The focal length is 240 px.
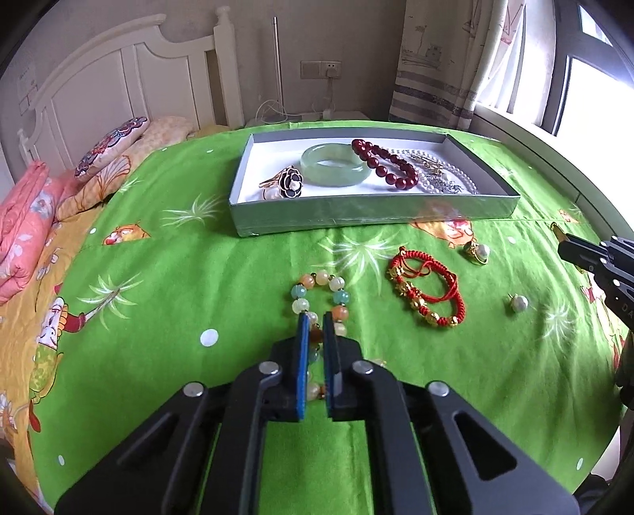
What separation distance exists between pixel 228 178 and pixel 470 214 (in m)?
0.26

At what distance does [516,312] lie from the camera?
135mm

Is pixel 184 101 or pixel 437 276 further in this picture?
pixel 184 101

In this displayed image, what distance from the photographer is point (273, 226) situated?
0.19 metres

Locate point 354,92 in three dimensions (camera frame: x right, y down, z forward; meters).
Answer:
(0.172, -0.756, 0.895)

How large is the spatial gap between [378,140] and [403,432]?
33.7 centimetres

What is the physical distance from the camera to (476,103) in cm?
48.1

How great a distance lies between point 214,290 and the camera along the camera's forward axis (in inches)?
6.25

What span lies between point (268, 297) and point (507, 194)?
27.5 centimetres

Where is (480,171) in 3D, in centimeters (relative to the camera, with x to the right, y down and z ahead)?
(21.2, -11.5, 24.8)

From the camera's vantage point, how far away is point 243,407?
5.7 centimetres

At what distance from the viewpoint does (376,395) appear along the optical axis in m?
0.06

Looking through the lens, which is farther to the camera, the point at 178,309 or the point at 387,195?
the point at 387,195

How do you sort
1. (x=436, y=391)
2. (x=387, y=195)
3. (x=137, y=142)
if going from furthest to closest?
(x=137, y=142) > (x=387, y=195) > (x=436, y=391)

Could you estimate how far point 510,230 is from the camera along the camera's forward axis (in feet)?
0.66

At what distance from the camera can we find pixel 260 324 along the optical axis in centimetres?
14.3

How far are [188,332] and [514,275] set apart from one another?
260 mm
